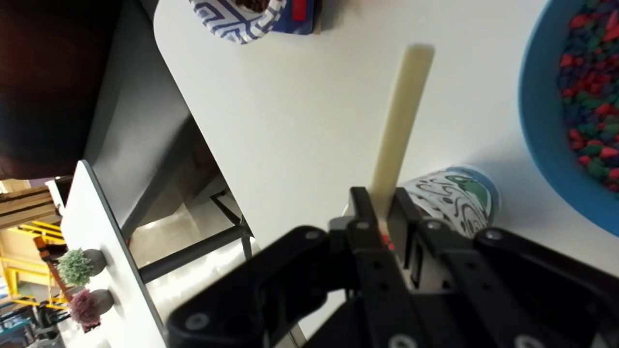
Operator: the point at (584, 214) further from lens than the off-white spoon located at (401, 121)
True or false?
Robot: True
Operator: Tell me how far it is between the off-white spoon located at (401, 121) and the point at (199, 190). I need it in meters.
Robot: ~2.037m
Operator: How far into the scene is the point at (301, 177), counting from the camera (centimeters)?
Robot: ~44.7cm
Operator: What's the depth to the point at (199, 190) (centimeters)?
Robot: ~205.4cm
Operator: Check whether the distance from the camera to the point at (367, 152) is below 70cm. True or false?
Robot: True
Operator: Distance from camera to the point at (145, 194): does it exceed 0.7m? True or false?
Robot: True
